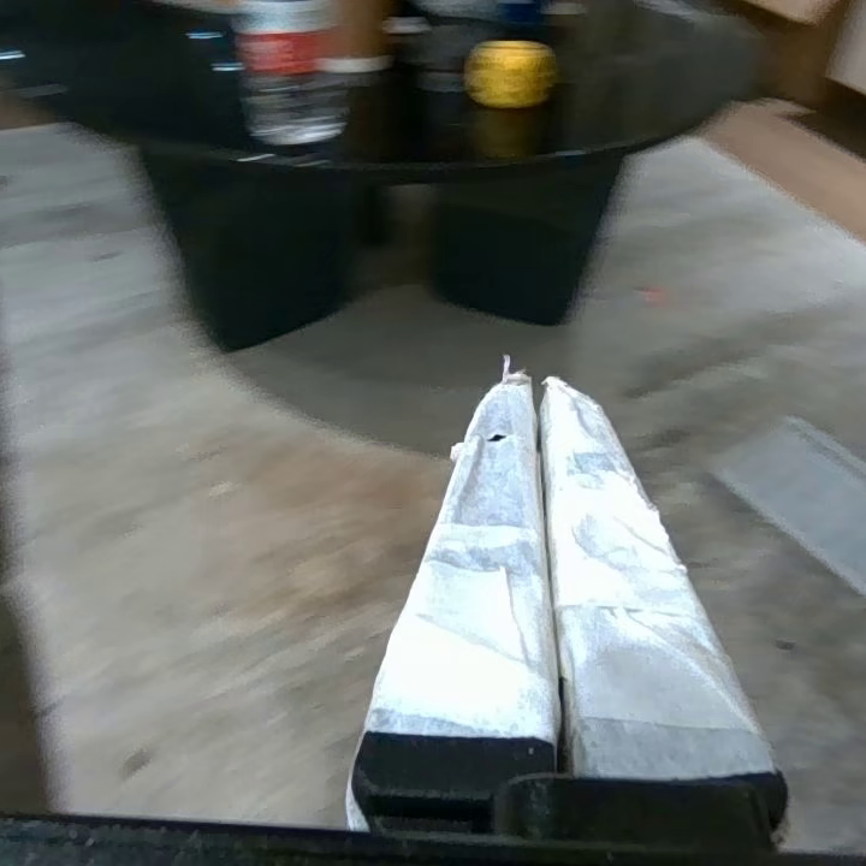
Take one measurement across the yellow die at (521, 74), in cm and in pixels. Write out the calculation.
True size ~ 9.0 cm
Opposite edges: (466, 74), (556, 74)
Size in pixels = 556 - 466 = 90 px
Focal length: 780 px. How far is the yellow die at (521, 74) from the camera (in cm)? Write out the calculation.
Depth = focal length * true size / size in pixels = 780 * 9.0 / 90 = 78.0 cm
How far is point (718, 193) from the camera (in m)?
1.595
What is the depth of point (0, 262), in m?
1.271
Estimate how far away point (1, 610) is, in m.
0.835
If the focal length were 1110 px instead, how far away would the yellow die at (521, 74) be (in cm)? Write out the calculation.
Depth = focal length * true size / size in pixels = 1110 * 9.0 / 90 = 111.0 cm
